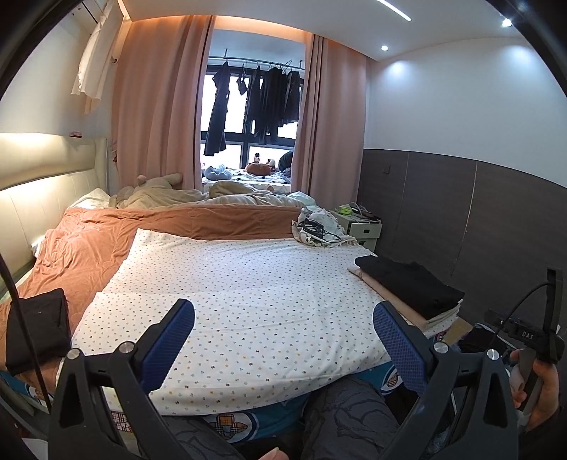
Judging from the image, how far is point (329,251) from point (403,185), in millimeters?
Just about 1315 millimeters.
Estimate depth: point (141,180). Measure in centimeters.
146.9 centimeters, roughly.
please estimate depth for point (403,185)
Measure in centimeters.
Looks like 180.9 centimeters.
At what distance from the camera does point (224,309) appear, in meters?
It's 0.617 meters away.
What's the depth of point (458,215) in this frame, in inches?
The depth is 49.1 inches.
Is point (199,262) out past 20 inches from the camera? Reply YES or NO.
YES
